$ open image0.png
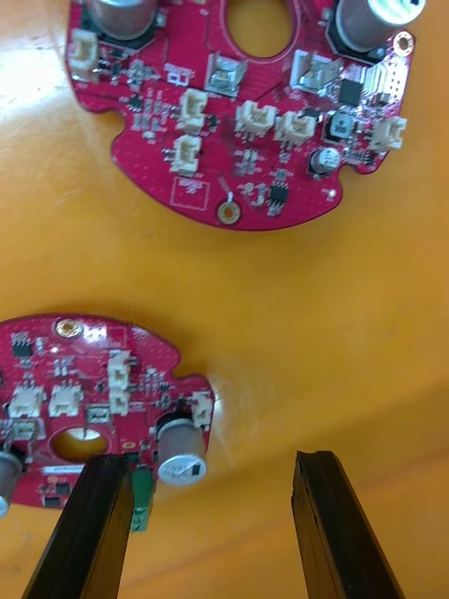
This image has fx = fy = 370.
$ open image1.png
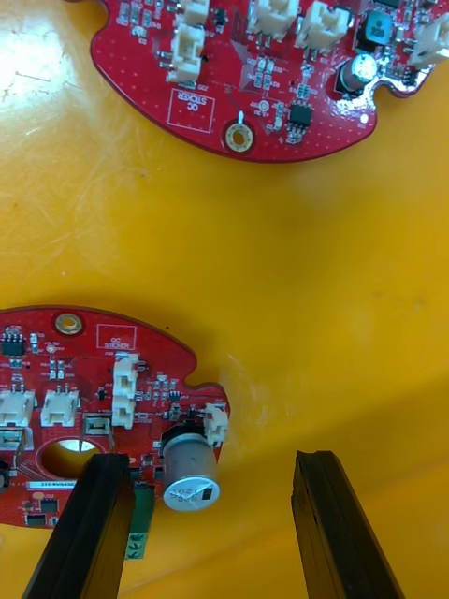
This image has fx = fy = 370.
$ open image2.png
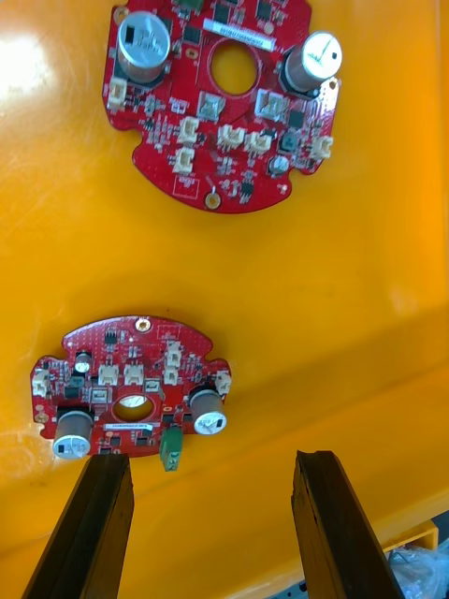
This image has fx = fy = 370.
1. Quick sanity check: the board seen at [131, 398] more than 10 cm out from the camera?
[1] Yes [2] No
1
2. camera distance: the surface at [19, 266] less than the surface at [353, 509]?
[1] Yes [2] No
2
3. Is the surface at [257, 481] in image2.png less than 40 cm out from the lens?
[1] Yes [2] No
1
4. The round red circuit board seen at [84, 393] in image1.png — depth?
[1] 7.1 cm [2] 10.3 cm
2
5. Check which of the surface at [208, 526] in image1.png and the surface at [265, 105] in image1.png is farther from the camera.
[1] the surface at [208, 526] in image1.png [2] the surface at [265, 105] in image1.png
1
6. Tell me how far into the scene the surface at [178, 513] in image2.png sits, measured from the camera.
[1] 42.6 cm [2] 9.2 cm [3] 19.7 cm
3
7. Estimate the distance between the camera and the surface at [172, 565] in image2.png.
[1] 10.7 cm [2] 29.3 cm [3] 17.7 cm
3
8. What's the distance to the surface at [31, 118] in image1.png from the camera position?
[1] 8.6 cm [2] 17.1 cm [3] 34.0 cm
1
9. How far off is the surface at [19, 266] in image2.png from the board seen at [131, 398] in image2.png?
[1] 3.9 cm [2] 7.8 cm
2
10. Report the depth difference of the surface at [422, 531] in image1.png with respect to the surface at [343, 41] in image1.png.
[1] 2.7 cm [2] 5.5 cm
2
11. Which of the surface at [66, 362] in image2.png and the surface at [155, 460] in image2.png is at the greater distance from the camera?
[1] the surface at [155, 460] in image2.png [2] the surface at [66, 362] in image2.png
1
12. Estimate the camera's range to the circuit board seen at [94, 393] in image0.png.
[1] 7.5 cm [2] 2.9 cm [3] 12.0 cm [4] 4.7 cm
3
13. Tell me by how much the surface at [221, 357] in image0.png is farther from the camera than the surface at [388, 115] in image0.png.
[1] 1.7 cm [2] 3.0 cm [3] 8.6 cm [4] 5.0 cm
2
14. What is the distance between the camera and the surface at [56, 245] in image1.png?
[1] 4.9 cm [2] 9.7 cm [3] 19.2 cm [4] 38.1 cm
2
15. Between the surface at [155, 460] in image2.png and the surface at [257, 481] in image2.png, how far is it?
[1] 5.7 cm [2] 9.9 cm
1
